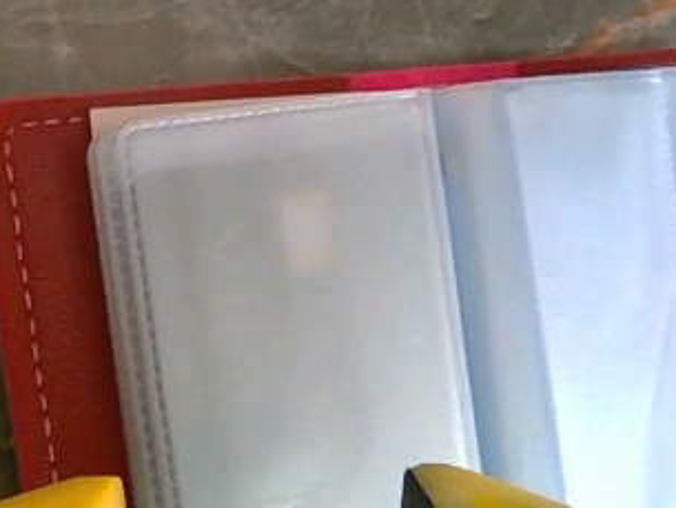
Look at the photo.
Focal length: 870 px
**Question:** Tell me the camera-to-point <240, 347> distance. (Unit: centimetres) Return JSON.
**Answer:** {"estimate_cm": 10.9}

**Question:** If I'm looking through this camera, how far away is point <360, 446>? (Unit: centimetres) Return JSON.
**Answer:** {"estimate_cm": 12.1}

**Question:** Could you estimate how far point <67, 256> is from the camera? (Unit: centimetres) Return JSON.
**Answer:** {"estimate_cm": 10.1}

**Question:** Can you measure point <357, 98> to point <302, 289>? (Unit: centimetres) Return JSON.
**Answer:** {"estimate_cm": 2.8}

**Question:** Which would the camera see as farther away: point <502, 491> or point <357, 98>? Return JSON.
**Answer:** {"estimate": "point <357, 98>"}

